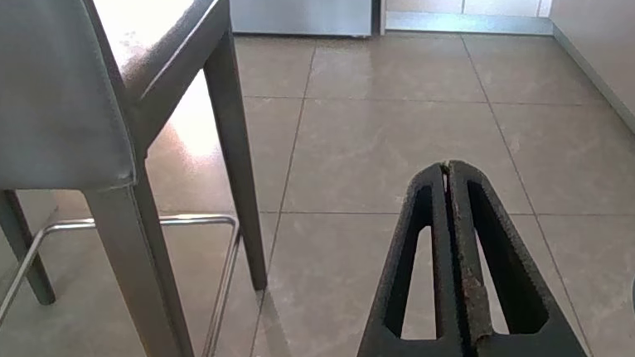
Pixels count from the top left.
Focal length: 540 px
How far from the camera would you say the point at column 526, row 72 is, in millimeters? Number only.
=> 1922
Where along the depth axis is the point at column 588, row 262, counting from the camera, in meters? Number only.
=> 1.103
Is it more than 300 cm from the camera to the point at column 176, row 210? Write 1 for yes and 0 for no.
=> 0
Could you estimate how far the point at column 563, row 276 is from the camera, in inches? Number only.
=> 42.5
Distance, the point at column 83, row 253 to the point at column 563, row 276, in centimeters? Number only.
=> 103.0
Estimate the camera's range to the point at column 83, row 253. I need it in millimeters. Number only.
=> 1215
